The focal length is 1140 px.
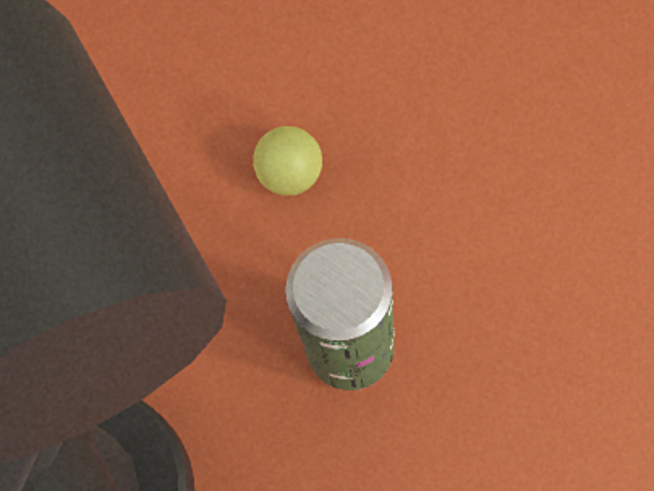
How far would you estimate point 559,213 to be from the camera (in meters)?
0.71

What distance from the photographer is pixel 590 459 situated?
2.173 feet

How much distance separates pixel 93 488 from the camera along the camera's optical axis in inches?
18.00

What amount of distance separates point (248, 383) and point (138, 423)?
7.4cm

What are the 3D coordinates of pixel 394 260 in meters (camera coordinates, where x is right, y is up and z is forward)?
(0.042, -0.009, 0.708)

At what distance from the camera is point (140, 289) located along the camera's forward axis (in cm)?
28.8

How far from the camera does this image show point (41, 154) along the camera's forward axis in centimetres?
29.8

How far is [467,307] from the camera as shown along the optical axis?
2.283 feet

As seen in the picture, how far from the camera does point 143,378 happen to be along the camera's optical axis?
0.35m

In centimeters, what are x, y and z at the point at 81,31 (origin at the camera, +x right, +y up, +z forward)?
(-16.5, 14.4, 77.4)

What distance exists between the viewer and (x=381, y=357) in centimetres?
63.4

